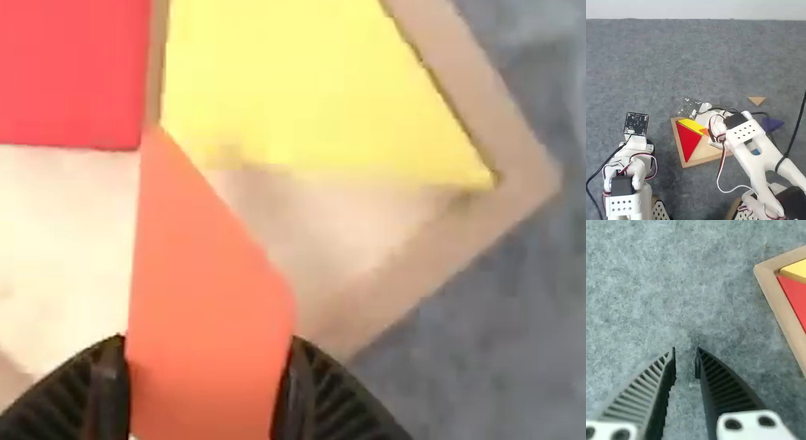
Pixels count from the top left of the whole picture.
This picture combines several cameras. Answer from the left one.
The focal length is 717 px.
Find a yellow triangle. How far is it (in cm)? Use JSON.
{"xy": [296, 55], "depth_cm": 13.6}
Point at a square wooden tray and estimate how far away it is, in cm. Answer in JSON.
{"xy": [498, 207], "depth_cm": 15.1}
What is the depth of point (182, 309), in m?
0.119
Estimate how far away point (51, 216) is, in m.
0.144
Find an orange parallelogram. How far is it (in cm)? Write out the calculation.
Location: (203, 358)
Edges: (129, 328), (290, 342)
Size in the image = sqrt((290 - 129)**2 + (342 - 328)**2) = 162 px
Real size ~ 2.7 cm
Distance = focal length * real size / size in the image = 717 * 2.7 / 162 = 12.0 cm
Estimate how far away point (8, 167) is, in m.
0.140
